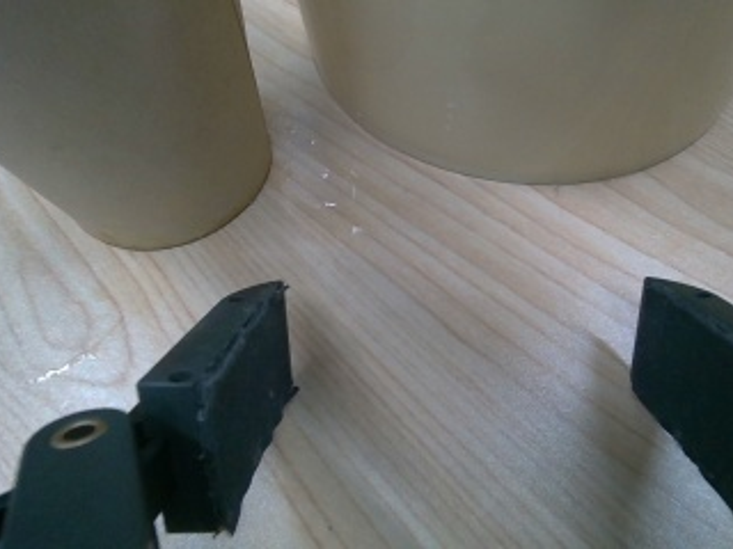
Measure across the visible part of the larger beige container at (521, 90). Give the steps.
Physical size ≈ 10.3 cm
Edges: (330, 91), (731, 91)
Size in pixels = 731 - 330 = 401 px
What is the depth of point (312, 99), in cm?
14.7
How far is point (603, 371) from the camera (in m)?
0.105
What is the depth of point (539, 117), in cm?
11.1
